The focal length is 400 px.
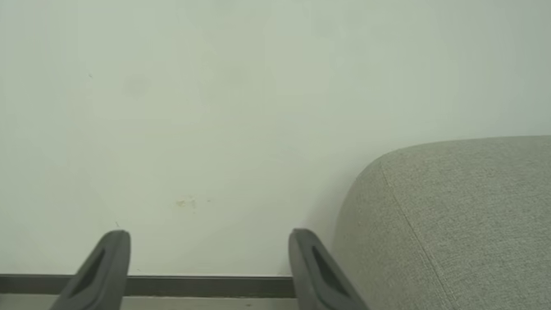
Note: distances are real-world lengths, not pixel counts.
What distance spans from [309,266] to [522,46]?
55.7cm

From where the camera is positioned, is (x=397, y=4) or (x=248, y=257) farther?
(x=248, y=257)

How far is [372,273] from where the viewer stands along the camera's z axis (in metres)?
0.41

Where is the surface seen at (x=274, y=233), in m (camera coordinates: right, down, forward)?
(-0.003, 0.131, 0.671)

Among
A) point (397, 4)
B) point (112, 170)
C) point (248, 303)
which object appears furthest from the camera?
point (248, 303)

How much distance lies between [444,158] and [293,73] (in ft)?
0.71

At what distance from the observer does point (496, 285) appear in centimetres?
29.9

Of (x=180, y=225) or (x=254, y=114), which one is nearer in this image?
(x=254, y=114)

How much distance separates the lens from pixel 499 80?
1.860ft

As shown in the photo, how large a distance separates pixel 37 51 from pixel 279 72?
0.33 m

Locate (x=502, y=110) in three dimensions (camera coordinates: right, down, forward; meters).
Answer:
(0.293, -0.055, 0.583)

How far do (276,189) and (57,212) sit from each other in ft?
1.25

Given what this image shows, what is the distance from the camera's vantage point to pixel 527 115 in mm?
584

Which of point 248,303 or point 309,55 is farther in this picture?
point 248,303

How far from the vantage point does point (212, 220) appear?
661mm

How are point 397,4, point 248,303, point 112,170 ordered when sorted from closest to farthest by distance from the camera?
point 397,4 < point 112,170 < point 248,303

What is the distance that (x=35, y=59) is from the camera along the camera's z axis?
1.822 feet

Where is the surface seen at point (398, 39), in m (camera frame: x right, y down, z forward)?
(0.147, -0.137, 0.549)

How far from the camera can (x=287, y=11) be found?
1.760 ft

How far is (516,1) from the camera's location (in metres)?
0.53

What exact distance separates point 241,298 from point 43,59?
0.51 m

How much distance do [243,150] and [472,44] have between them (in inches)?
12.42

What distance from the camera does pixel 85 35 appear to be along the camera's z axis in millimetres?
544
